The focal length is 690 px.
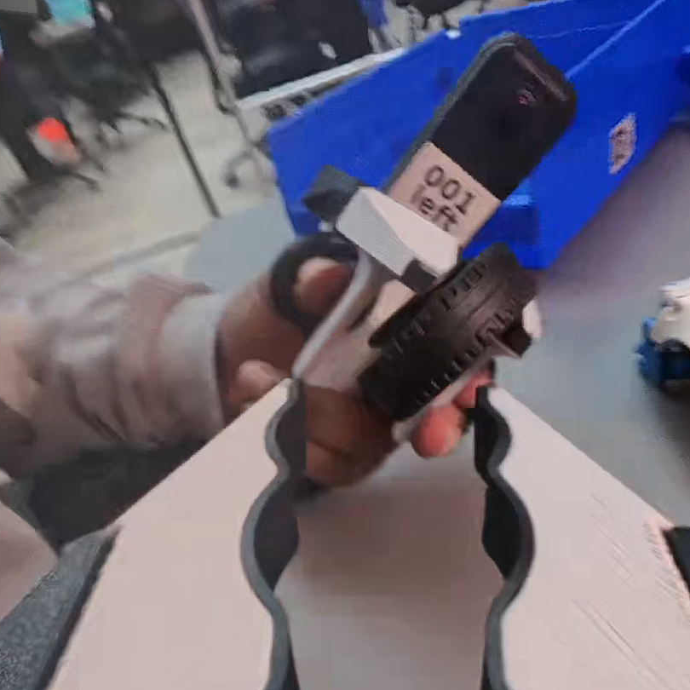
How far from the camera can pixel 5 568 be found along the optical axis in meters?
0.265

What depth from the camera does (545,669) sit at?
2.67 inches

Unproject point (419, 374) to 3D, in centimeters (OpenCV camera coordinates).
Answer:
(1.6, 0.8, 14.8)

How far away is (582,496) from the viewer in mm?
96

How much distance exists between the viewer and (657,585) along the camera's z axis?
78mm

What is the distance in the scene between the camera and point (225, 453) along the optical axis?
0.357 feet

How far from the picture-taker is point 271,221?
705 mm

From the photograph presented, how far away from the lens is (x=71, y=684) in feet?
0.227

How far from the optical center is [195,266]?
0.657 metres

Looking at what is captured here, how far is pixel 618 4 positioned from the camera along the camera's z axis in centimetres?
59.5
